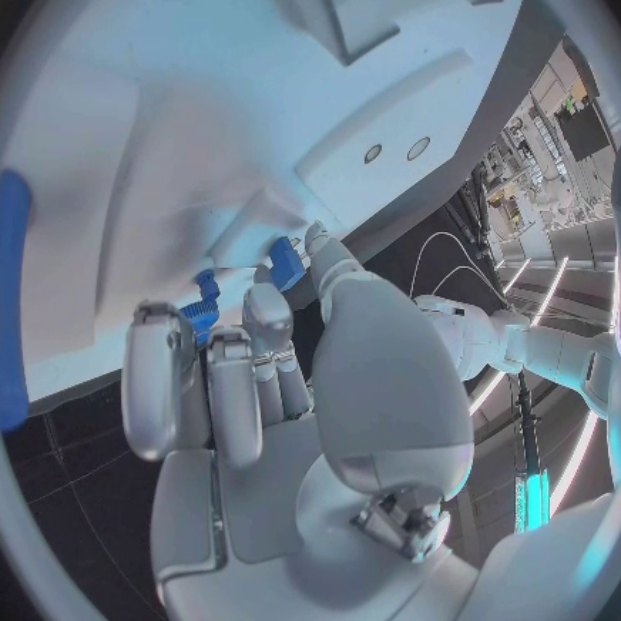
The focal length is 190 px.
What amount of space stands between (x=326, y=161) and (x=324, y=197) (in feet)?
0.094

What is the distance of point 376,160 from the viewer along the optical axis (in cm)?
10.3

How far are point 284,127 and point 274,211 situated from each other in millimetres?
43

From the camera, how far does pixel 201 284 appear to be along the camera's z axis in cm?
12.2

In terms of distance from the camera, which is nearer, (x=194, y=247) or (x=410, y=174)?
(x=194, y=247)

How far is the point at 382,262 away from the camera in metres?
0.671

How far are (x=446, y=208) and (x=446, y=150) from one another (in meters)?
0.539

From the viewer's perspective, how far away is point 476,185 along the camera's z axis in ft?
1.397

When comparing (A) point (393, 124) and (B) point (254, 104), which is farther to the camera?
(A) point (393, 124)

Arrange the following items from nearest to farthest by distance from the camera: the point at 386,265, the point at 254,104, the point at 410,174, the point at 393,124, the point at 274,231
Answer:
1. the point at 254,104
2. the point at 393,124
3. the point at 274,231
4. the point at 410,174
5. the point at 386,265

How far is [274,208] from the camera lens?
10.1cm

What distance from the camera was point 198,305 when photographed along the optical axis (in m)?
0.151

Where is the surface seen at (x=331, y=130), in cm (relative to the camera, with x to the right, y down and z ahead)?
(0.9, -6.9, 7.5)

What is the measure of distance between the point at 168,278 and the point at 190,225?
0.039 meters

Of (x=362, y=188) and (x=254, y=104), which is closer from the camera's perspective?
(x=254, y=104)

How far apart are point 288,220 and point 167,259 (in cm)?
7.6

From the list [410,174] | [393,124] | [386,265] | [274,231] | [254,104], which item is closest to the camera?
[254,104]

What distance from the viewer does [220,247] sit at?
0.104 m

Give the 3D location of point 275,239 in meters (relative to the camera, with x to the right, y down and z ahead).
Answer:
(-0.024, -0.039, 0.129)

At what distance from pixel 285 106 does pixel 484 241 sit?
74.4 cm

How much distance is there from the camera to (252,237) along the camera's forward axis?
0.364 ft

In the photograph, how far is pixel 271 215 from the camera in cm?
10.5

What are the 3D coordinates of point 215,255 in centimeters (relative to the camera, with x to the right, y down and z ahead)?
(-5.8, -2.6, 10.7)
